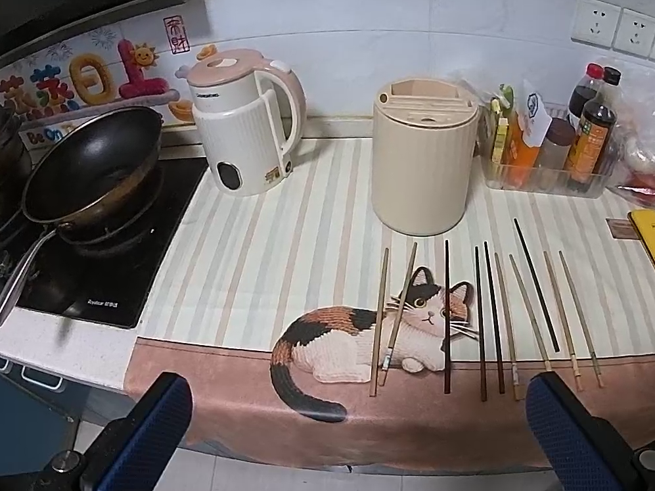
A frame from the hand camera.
Were the photo reflected across its horizontal midline, where would the dark frying pan at pixel 86,179 end up, right or left?
Left
For a narrow frame that holds only half the photo, right or left, which half should go in so the cream utensil holder at pixel 426,119 is included?
Right
